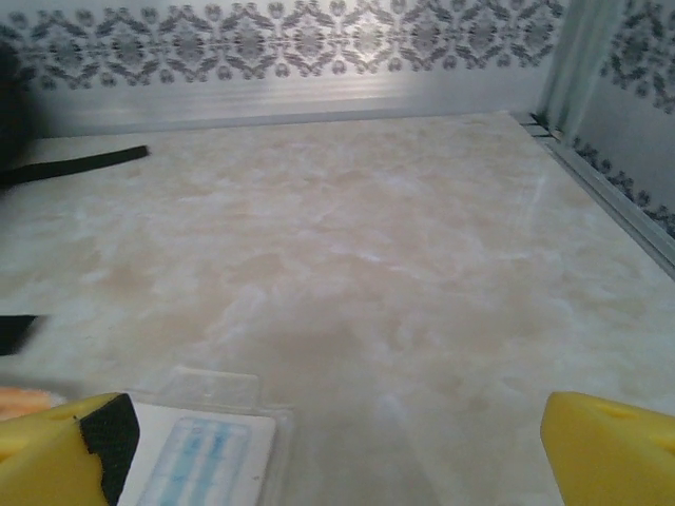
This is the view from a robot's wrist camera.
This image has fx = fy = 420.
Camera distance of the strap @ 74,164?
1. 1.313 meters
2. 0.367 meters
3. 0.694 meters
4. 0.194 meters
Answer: 2. 0.367 meters
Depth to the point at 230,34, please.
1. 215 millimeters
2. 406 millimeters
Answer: 2. 406 millimeters
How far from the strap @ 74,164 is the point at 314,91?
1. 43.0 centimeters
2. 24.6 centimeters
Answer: 2. 24.6 centimeters
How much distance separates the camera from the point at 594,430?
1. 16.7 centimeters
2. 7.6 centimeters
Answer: 2. 7.6 centimeters
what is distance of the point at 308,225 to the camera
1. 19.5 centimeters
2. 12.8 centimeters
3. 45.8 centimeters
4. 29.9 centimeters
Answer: 4. 29.9 centimeters
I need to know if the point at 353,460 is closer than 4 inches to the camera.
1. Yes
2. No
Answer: 2. No
